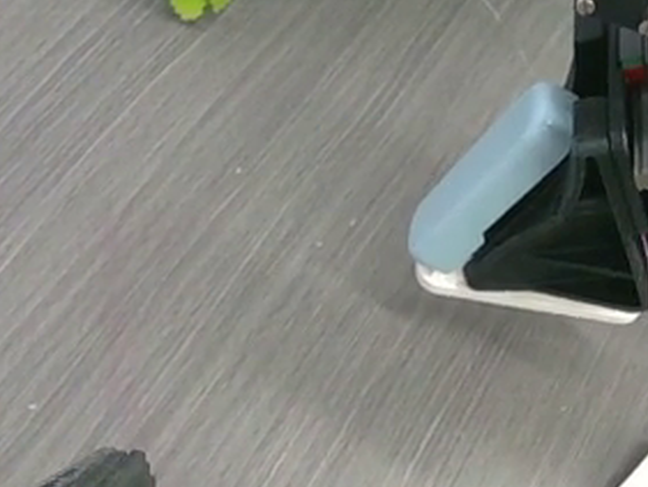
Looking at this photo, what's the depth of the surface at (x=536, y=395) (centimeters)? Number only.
42.5

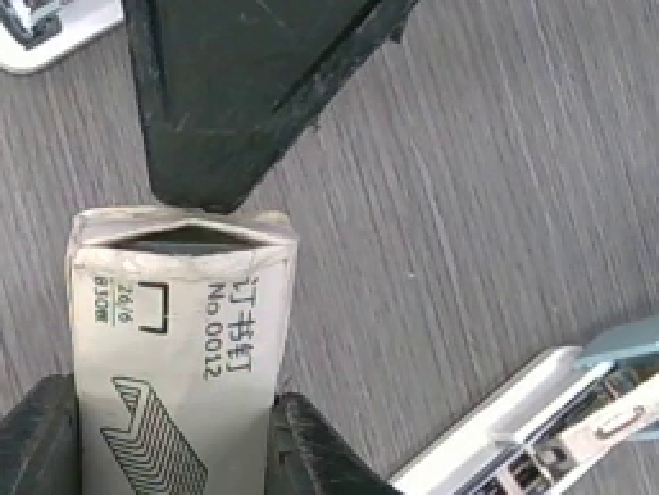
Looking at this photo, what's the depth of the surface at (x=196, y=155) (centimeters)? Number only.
13.3

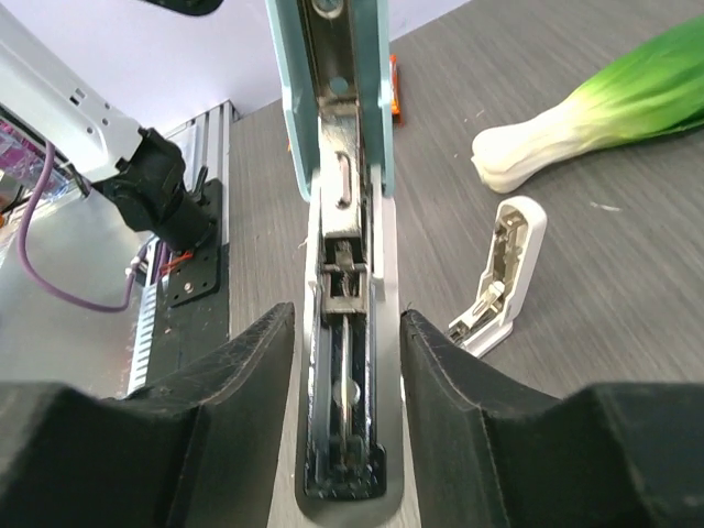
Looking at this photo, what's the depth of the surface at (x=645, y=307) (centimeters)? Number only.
30.6

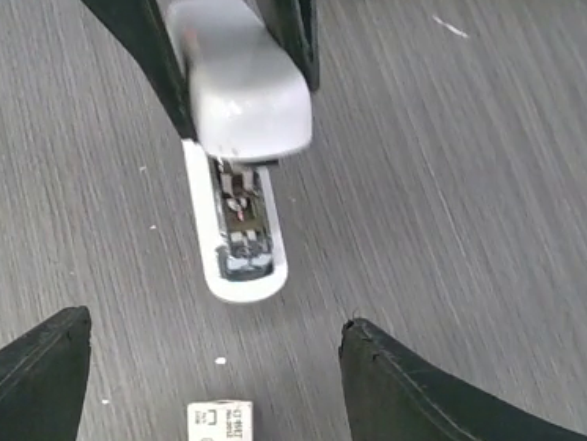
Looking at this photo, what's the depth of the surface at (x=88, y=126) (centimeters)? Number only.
34.2

